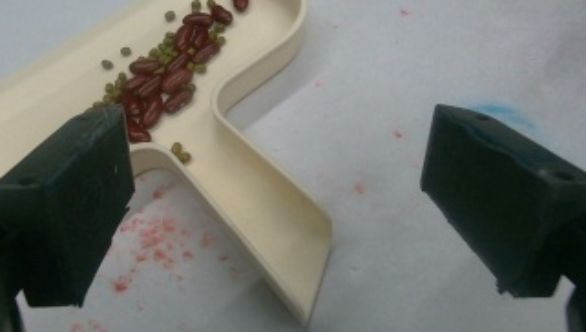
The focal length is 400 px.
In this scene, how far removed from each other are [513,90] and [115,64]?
0.18 meters

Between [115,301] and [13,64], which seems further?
[13,64]

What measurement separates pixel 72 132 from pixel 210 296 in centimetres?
7.6

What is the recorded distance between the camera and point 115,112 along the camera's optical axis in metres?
0.09

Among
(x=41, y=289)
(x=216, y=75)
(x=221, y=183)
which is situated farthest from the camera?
(x=216, y=75)

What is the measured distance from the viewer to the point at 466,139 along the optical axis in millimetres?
89

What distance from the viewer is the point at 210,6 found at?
20.3cm

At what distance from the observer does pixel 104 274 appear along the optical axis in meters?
0.14

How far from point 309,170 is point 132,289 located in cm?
7.8

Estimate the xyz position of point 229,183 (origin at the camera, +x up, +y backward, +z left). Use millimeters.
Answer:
(-7, -155, 25)

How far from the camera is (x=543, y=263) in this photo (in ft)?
0.25

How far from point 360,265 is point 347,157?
42 millimetres

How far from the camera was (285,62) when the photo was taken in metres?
0.18

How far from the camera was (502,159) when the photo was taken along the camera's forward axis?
0.08 m

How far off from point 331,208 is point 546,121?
91mm

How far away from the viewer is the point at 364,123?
16.6 centimetres

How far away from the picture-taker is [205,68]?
18.3 cm

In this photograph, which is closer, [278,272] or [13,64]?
[278,272]

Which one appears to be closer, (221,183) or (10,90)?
(221,183)

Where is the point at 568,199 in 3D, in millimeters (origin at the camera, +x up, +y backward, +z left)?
(-6, -70, -46)

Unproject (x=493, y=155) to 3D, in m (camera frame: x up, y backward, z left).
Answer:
(0.002, -0.082, -0.039)

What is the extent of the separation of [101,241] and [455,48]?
167 millimetres

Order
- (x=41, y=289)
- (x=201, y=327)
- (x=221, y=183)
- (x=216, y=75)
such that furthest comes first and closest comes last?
(x=216, y=75)
(x=221, y=183)
(x=201, y=327)
(x=41, y=289)
